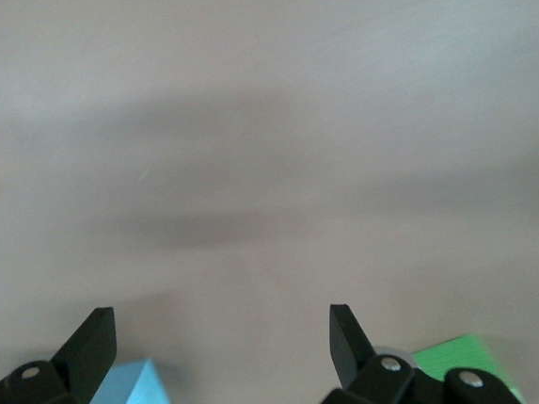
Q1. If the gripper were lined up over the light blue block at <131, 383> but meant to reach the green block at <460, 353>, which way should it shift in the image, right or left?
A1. Right.

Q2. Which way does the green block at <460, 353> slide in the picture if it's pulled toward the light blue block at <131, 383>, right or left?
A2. Left.

